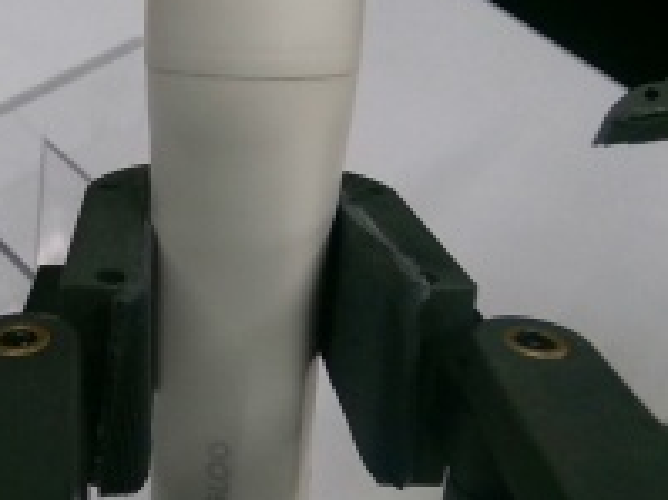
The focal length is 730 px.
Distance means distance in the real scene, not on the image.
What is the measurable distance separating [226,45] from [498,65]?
1.365 feet

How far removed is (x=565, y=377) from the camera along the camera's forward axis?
7.5 centimetres

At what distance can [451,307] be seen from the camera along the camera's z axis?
8.4 cm

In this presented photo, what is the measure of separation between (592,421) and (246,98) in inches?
1.89

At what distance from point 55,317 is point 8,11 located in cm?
33.3

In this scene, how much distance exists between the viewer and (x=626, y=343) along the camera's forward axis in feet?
1.189

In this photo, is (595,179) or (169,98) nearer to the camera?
(169,98)

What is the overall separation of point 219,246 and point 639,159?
0.416m

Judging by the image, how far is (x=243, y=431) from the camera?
0.099 metres

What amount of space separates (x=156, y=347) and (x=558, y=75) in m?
0.440

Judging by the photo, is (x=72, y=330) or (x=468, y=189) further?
(x=468, y=189)

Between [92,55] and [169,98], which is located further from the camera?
[92,55]

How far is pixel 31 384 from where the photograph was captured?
63 mm

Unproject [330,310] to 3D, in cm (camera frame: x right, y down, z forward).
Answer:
(-0.1, 0.8, 10.4)

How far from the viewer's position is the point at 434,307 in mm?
83

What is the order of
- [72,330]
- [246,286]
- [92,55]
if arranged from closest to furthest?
[72,330], [246,286], [92,55]

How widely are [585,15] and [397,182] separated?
500 mm

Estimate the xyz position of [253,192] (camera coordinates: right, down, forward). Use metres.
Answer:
(-0.010, -0.007, 0.089)

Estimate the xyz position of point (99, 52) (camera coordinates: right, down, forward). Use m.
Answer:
(-0.121, -0.103, 0.359)

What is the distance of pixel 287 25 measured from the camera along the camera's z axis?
83 mm

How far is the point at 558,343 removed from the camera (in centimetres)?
8.0

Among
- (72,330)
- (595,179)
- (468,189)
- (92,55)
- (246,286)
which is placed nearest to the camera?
(72,330)

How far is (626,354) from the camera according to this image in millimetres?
358
